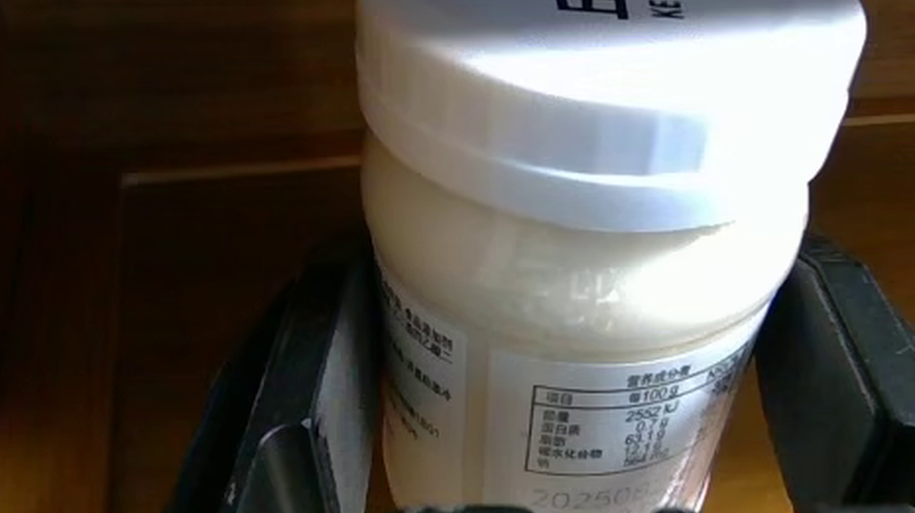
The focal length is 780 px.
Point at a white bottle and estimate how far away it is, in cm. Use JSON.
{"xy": [605, 81], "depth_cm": 6.2}
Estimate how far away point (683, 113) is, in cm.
6.2
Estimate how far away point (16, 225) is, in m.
0.188
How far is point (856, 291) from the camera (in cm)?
8.2
